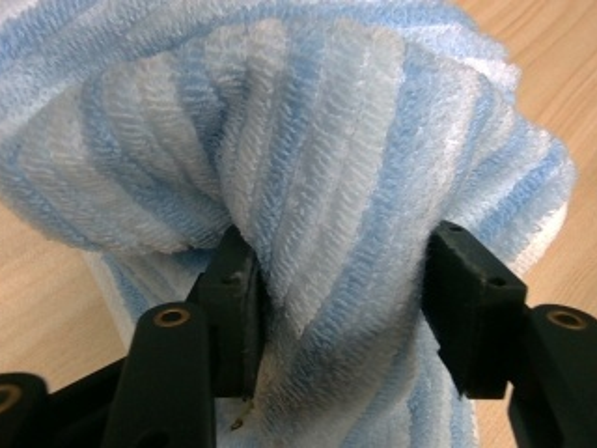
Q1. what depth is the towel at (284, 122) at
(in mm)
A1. Somewhere near 81 millimetres.

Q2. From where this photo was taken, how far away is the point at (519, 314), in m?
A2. It's 0.071 metres away.

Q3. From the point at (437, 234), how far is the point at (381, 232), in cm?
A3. I'd say 1.5 centimetres.

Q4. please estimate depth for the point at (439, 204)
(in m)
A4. Its depth is about 0.088 metres.

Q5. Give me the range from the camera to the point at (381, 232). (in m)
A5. About 0.082 metres from the camera.

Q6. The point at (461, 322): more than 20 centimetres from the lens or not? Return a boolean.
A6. False

